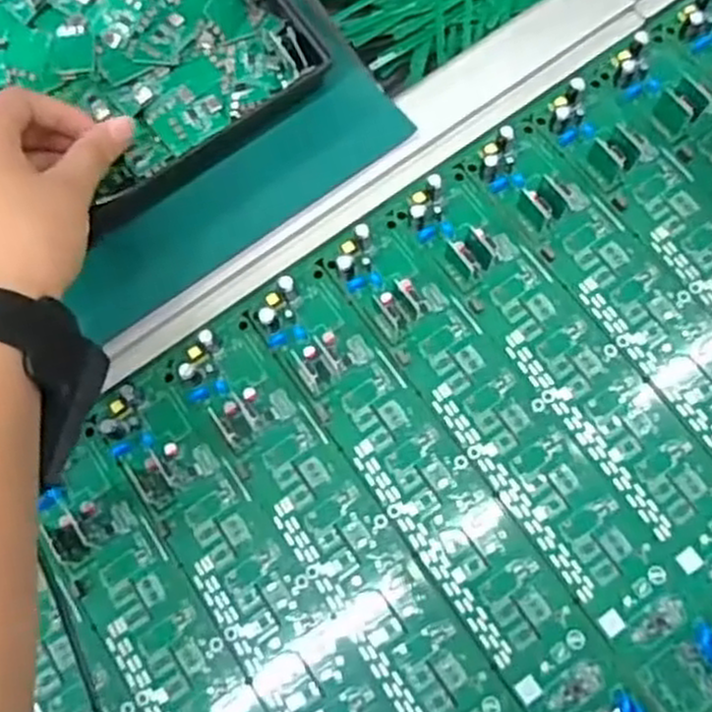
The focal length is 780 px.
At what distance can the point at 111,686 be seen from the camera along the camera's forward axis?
37.1 cm

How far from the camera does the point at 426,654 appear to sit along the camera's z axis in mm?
367

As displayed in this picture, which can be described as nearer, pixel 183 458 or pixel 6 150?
pixel 6 150

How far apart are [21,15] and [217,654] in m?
0.34

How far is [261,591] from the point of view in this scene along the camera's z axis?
379mm

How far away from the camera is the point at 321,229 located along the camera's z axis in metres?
0.43

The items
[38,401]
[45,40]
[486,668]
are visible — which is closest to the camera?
[38,401]

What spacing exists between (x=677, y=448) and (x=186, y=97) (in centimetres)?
30.2

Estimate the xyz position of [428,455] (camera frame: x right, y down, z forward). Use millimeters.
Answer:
(35, 49, 392)

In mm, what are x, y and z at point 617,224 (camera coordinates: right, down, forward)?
(139, -71, 417)

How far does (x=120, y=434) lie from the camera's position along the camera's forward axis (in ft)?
1.32

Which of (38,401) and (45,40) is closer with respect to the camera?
(38,401)

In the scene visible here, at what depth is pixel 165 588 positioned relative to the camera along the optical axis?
38.3cm

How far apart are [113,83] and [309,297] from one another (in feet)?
0.49

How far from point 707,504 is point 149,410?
27.8 cm

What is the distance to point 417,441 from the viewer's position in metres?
0.39

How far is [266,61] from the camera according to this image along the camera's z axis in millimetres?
411

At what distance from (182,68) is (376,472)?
0.23 metres

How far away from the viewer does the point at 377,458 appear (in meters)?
0.39

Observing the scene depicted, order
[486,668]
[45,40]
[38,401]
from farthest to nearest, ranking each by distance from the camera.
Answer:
[45,40] > [486,668] > [38,401]

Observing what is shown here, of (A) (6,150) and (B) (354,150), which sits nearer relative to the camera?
(A) (6,150)

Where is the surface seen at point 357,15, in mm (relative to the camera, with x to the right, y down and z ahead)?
(1, -250, 564)

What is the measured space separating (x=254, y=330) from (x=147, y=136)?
0.12 m
